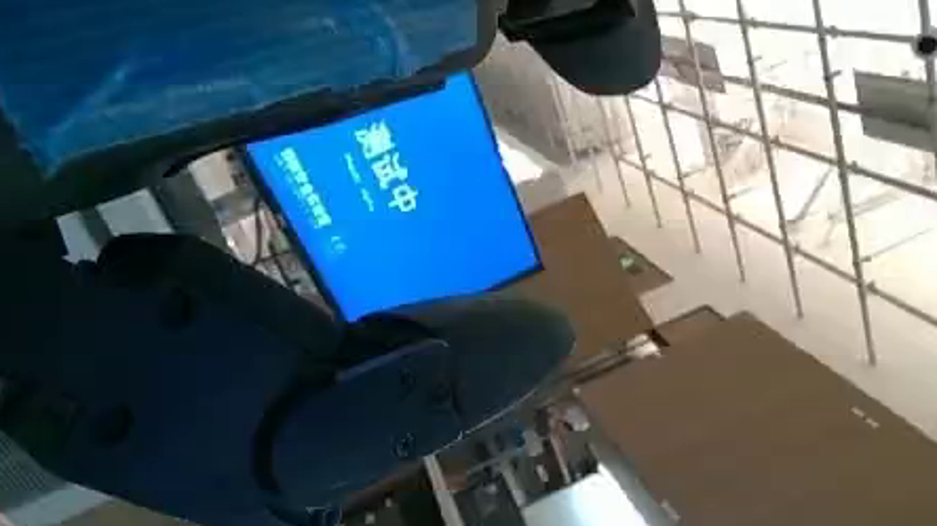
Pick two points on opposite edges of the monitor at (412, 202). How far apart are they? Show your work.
Actual span ≈ 35.9 cm
Edge pixels: (299, 240), (505, 171)
Span in pixels = sqrt((505 - 299)^2 + (240 - 171)^2) = 217 px
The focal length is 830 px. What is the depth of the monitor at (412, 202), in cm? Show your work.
Distance = focal length * actual span / span in pixels = 830 * 35.9 / 217 = 137.3 cm
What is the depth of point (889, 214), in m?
3.433
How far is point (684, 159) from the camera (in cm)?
484.3
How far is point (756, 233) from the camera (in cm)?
436.6
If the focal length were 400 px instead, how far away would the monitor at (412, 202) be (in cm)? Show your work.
Distance = focal length * actual span / span in pixels = 400 * 35.9 / 217 = 66.2 cm
